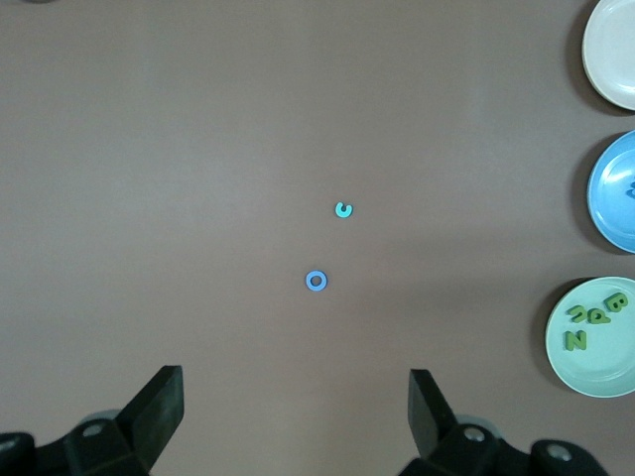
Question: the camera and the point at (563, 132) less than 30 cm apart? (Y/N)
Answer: N

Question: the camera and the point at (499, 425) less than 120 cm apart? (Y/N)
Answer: Y

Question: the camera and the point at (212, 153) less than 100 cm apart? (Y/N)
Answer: Y

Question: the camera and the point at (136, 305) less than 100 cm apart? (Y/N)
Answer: Y

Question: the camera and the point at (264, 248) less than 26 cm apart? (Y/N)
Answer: N

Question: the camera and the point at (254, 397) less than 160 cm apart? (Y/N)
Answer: Y

